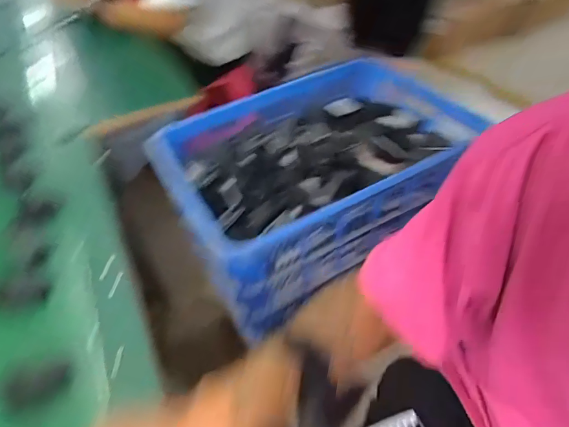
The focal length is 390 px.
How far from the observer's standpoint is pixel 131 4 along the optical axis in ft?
4.138

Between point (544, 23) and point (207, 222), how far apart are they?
2.542m

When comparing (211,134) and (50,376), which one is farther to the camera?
(211,134)

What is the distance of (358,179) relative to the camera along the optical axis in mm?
737

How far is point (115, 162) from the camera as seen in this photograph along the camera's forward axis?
81.8cm

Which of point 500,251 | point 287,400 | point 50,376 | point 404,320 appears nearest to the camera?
point 500,251

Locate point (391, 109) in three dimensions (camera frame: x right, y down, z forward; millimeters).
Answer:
(252, -244, 913)

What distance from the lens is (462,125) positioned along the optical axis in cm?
84.1

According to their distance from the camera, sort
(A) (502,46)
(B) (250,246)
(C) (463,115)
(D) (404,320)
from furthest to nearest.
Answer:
(A) (502,46) → (C) (463,115) → (B) (250,246) → (D) (404,320)

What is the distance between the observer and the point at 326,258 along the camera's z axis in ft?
2.452

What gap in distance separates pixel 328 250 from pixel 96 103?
1157mm

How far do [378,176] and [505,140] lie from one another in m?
0.479

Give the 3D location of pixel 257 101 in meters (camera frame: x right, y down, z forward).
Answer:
(-0.061, -0.249, 0.859)

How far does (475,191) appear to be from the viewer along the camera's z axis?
27.6 cm

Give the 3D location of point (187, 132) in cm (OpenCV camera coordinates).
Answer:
(-21.2, -17.8, 84.9)

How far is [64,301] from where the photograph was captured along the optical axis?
2.184 ft

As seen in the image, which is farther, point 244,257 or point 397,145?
point 397,145

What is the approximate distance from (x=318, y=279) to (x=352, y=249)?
0.090m

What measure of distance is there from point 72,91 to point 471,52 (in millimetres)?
2029

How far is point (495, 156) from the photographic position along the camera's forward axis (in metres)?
0.259

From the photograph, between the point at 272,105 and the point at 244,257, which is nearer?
the point at 244,257

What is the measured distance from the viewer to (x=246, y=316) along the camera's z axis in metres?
0.705

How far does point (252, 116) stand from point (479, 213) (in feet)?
2.212
